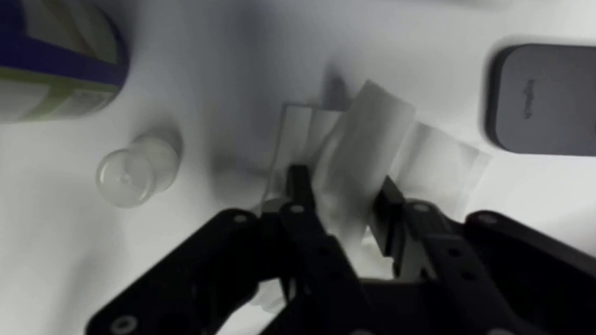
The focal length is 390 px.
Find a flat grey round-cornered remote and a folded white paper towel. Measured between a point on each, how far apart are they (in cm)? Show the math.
Flat grey round-cornered remote: pixel (553, 100), depth ≈ 16.4 cm
Folded white paper towel: pixel (372, 126), depth ≈ 15.5 cm
Gap across the image ≈ 8.0 cm
Depth gap = 16.4 − 15.5 = 0.9 cm
Straight-line distance = √(gap across the image² + depth gap²) = √(8.0² + 0.9²) = 8.1 cm
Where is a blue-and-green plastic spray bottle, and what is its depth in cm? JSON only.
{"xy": [54, 57], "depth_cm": 10.8}
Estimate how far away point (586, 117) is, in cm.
16.6
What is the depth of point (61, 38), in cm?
11.0
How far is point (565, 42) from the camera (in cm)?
16.8
